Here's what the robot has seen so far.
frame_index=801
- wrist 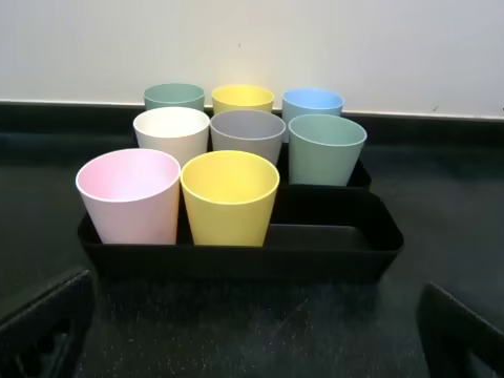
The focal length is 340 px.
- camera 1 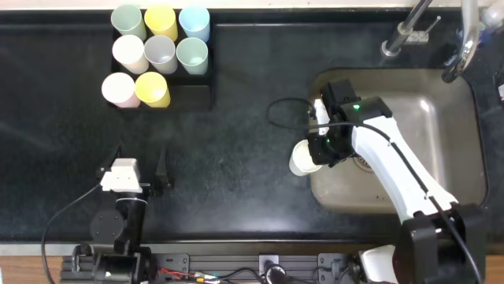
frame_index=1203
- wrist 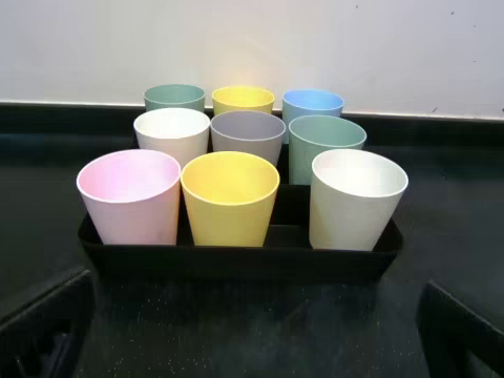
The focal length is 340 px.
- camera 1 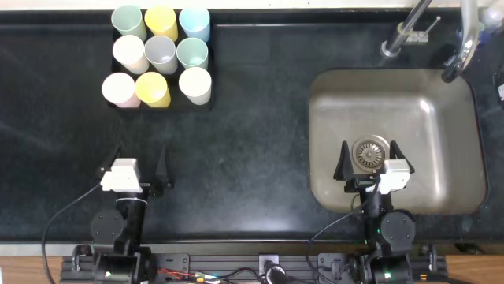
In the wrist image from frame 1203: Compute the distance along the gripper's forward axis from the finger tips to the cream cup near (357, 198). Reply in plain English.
Approximately 14.6 centimeters.

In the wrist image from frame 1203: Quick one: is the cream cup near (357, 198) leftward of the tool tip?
No.

